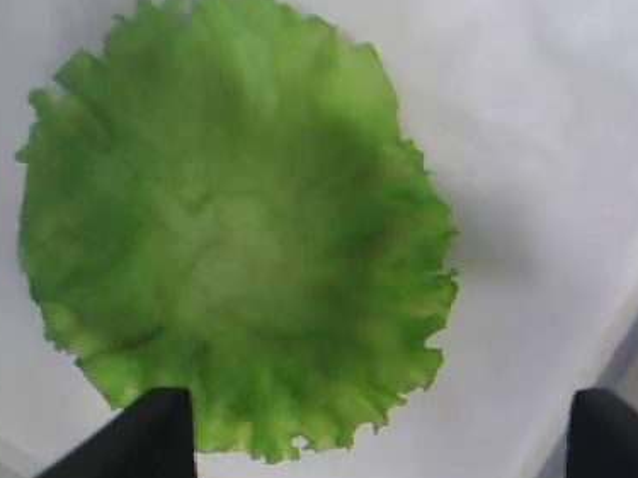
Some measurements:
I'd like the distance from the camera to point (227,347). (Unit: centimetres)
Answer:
~21.7cm
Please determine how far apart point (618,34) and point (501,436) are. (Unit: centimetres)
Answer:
~10.6cm
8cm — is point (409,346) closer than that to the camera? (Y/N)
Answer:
N
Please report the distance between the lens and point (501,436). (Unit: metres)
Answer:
~0.217m
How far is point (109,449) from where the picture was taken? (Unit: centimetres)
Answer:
~9.8cm
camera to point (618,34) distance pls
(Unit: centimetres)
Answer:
~18.7cm
